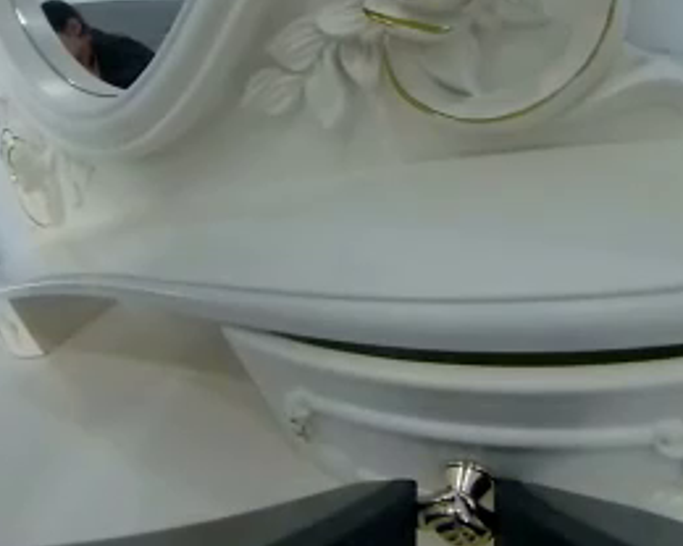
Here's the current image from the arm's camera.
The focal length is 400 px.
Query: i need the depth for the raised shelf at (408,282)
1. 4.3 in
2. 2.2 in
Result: 1
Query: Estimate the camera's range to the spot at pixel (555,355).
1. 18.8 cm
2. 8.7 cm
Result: 2
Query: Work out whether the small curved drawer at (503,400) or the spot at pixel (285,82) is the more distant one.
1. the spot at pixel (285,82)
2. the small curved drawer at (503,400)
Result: 1
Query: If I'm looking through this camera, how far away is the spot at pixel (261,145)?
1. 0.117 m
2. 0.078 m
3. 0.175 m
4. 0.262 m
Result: 4
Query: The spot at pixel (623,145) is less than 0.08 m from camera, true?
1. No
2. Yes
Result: 1
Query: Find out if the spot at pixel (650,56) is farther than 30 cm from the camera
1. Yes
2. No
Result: 2
